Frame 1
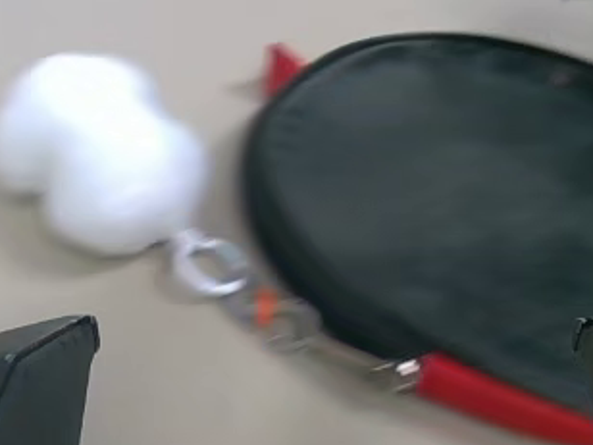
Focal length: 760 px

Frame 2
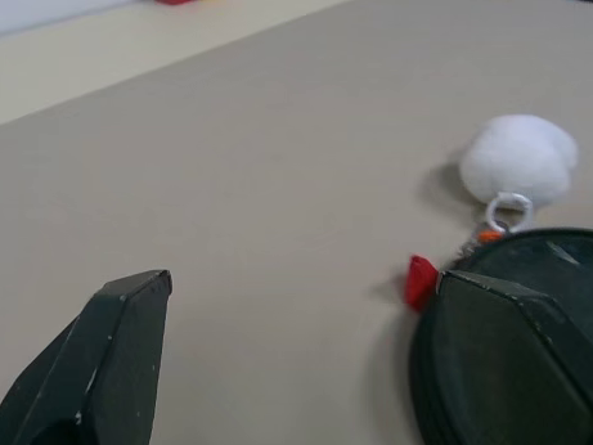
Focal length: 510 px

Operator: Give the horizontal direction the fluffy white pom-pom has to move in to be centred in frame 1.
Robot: right
